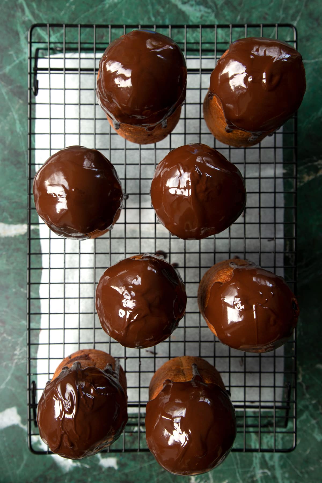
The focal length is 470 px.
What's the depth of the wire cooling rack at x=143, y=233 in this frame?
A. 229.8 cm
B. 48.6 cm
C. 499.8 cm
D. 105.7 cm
B. 48.6 cm
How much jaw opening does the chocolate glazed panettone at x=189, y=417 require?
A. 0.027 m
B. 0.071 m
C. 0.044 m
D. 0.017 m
B. 0.071 m
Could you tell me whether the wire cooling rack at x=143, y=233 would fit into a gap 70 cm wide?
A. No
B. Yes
B. Yes
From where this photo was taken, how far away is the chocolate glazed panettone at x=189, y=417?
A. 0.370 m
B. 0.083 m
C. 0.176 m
A. 0.370 m
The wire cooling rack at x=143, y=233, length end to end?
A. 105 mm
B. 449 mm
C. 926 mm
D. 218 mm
B. 449 mm
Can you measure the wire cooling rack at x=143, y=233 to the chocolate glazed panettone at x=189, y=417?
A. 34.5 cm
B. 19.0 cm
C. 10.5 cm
B. 19.0 cm
